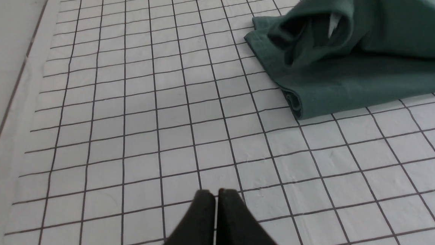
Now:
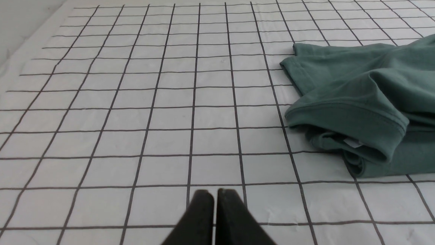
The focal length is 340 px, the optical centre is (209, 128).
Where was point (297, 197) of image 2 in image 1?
[263, 142]
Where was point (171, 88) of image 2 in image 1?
[165, 72]
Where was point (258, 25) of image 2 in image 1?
[222, 0]
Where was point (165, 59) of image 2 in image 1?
[154, 45]
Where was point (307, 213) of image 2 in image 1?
[270, 151]
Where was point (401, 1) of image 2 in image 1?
out of view
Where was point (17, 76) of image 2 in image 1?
[42, 78]
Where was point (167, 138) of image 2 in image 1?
[172, 114]
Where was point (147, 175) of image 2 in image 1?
[165, 142]
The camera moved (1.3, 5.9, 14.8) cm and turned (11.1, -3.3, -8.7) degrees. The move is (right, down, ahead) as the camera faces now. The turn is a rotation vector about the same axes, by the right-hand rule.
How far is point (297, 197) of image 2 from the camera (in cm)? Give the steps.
Match in image 1: (263, 142)
Lens distortion: small
With the camera's turn undone = (263, 142) rotated by (-11.1, 3.3, 8.7) degrees = (277, 220)
Disparity in y = 220 - 197 = 23 px
Pixels from centre = 220 - 128 = 92 px
Depth = (focal length · move down - pixels from centre · move ahead) / disparity = (340 · 5.9 - 92 · 14.8) / 23 = (2006 - 1361.6) / 23 = 644.4 / 23 = 28.0 cm
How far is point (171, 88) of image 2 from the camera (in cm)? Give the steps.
Match in image 1: (165, 72)
Lens distortion: small
With the camera's turn undone = (165, 72) rotated by (-11.1, 3.3, 8.7) degrees = (189, 134)
Disparity in y = 134 - 88 = 46 px
Pixels from centre = 134 - 128 = 6 px
Depth = (focal length · move down - pixels from centre · move ahead) / disparity = (340 · 5.9 - 6 · 14.8) / 46 = (2006 - 88.8) / 46 = 1917.2 / 46 = 41.7 cm
